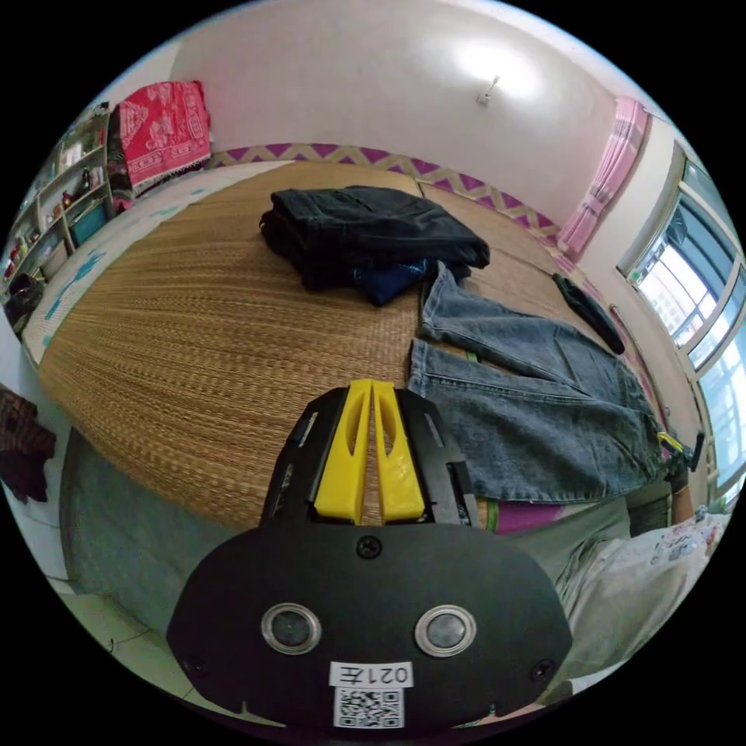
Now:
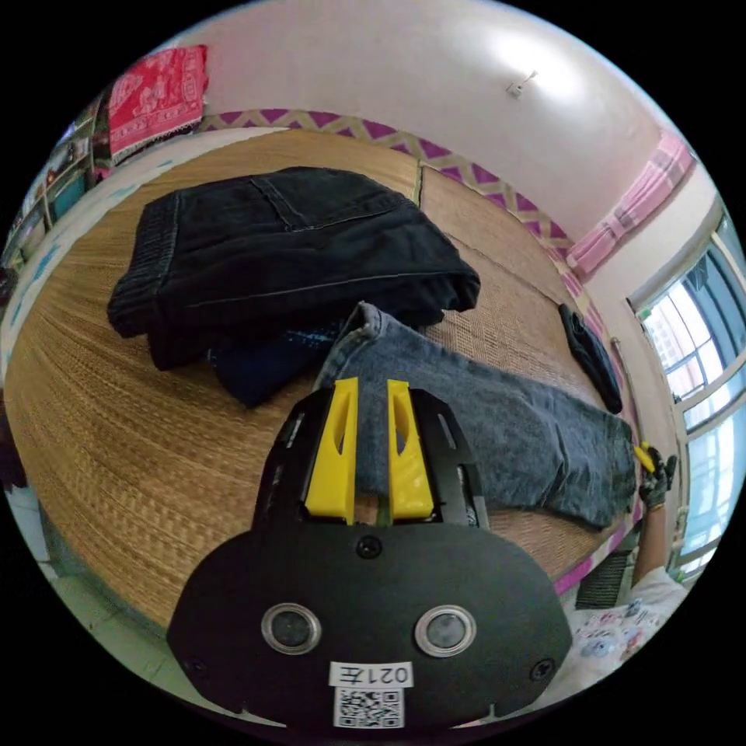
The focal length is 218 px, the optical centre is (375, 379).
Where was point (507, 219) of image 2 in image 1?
[499, 217]
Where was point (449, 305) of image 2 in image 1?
[474, 262]
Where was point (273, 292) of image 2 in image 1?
[396, 238]
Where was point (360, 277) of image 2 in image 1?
[430, 238]
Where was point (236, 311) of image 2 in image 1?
[380, 243]
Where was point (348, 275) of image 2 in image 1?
[424, 237]
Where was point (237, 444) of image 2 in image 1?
[374, 323]
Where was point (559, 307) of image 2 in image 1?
[552, 276]
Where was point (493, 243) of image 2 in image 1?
[490, 235]
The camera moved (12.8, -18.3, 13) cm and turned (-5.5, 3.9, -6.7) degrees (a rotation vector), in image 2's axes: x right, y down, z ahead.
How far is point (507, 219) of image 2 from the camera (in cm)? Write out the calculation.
In image 1: (499, 217)
Lens distortion: too large to triangulate
Estimated depth ~ 112.8 cm
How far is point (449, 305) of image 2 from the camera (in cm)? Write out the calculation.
In image 1: (474, 262)
Lens distortion: too large to triangulate
Estimated depth ~ 30.7 cm
